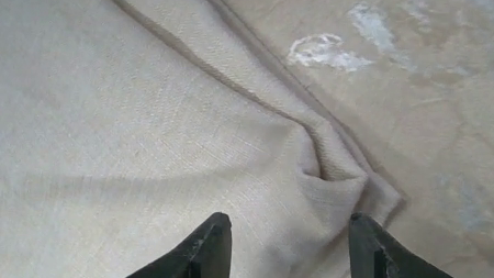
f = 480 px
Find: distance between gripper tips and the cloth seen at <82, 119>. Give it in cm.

13.2 centimeters

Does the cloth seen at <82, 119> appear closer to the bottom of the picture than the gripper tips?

no

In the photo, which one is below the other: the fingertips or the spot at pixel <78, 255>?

the spot at pixel <78, 255>

